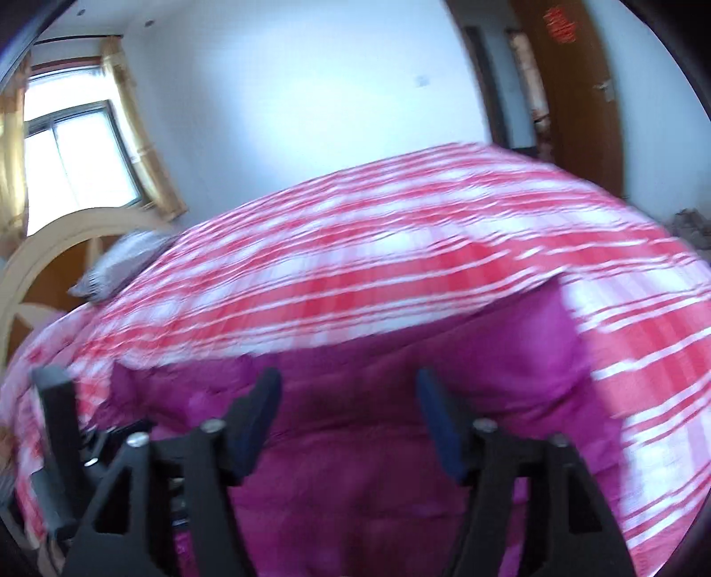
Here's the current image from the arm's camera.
Is the spot at (403,202) more in the foreground than the spot at (344,104)?

Yep.

I want to know how far the spot at (325,199) is from the camera. Answer in a sentence.

Looking through the camera, the spot at (325,199) is about 69.3 centimeters away.

depth of the spot at (476,256)
Answer in a sentence.

In camera coordinates, the spot at (476,256) has a depth of 28.4 centimeters.

